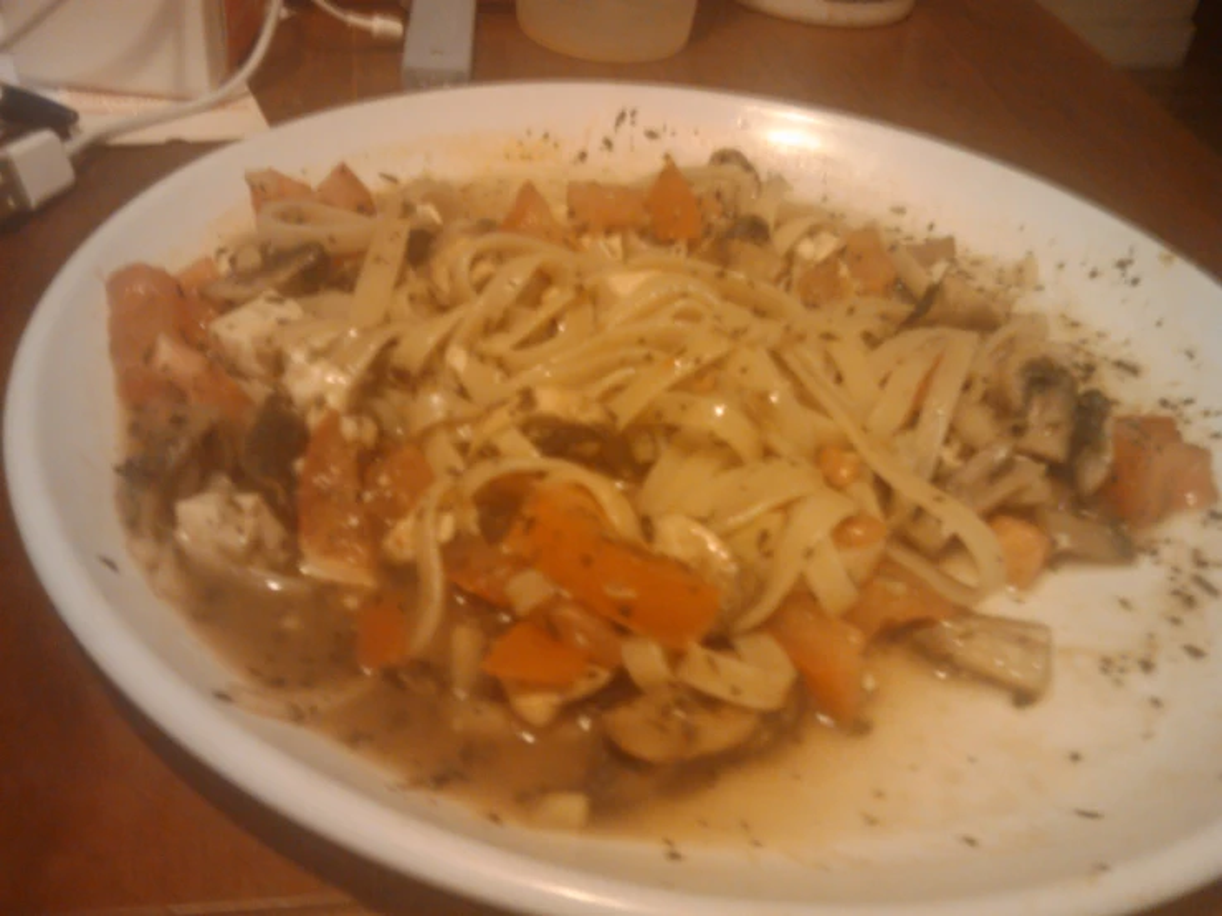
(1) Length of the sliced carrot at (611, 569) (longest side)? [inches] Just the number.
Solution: 1.9
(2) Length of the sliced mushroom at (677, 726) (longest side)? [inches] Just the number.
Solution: 1.3
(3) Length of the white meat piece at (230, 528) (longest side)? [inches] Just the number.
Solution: 1.1
